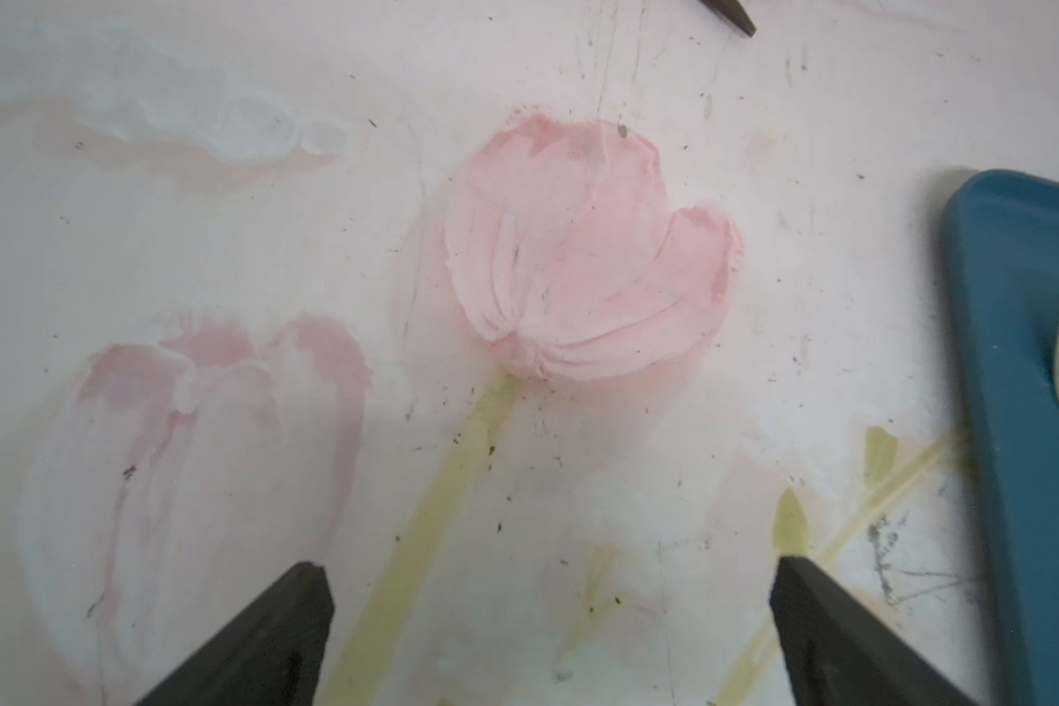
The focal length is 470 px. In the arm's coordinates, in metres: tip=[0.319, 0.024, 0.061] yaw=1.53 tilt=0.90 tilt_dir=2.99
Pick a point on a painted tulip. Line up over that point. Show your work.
Painted tulip: at (577, 253)
Where the gripper would land: (533, 579)
Offset right in the image ≈ 0.014 m
Offset up in the image ≈ 0.100 m
Image right, in the arm's axes = (cos(yaw), sin(yaw)) = (cos(1.53), sin(1.53)) = (0.041, 0.999)
Image up, in the arm's axes = (-sin(yaw), cos(yaw)) = (-0.999, 0.041)
Move = offset right · image right + offset up · image up = 0.014 · (0.041, 0.999) + 0.100 · (-0.999, 0.041) = (-0.099, 0.018) m
New position = tip + move = (0.319, 0.024) + (-0.099, 0.018) = (0.220, 0.042) m
Distance to move = √((-0.099)² + 0.018²) = 0.101 m
Lined up before moving (within 0.02 m)? 0.101 ≥ 0.02, so no
